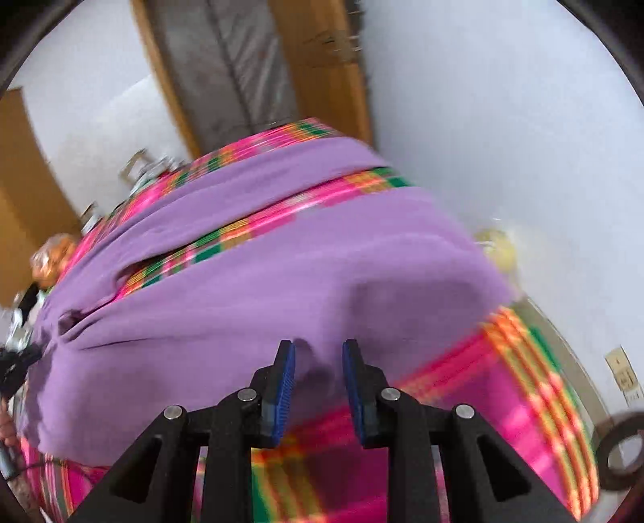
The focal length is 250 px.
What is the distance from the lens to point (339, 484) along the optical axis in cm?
9.3

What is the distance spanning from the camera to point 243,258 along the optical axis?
190 mm

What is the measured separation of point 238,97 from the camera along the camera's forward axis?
132.2 cm

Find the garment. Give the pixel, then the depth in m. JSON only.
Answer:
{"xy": [250, 290], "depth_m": 0.170}

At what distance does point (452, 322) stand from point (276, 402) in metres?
0.117

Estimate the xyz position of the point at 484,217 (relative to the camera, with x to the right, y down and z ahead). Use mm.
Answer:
(627, -248, 768)

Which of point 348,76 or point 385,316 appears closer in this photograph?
point 385,316

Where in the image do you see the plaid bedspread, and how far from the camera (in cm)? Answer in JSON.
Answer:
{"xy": [502, 381], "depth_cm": 10.4}

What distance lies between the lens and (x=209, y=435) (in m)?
0.063

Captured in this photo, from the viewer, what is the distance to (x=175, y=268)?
9.06 inches

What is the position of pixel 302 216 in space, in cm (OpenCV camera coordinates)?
(-1.7, -6.4, 23.4)

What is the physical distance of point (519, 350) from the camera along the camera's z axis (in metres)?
0.110

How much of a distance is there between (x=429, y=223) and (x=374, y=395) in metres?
0.160

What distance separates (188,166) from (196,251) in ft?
1.384

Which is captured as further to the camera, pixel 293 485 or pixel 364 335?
pixel 364 335

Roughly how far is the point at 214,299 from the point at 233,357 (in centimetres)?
5.0

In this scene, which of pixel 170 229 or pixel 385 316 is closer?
pixel 385 316

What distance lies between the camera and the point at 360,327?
0.470ft

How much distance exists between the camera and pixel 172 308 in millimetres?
168
